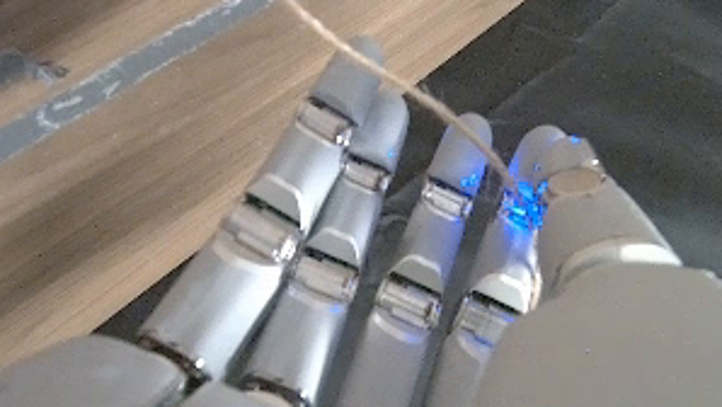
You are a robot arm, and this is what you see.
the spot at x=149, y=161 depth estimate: 11.7 in
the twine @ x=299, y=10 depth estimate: 11.0 in
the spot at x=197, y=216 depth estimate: 16.4 in
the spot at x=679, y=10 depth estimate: 30.9 in
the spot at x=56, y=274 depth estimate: 12.4 in
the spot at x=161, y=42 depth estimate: 9.3 in
